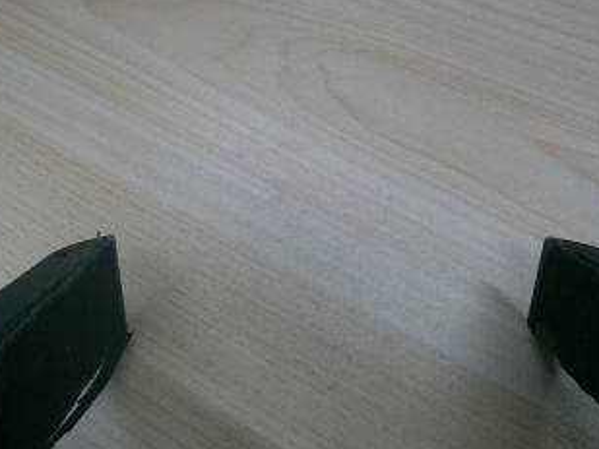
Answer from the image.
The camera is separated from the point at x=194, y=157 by 0.12 m.
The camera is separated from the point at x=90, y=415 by 0.09 m.
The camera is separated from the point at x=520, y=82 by 0.13 m.
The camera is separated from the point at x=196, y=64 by 0.13 m.
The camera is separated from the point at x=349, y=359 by 0.09 m.
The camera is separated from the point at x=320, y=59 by 0.14 m.
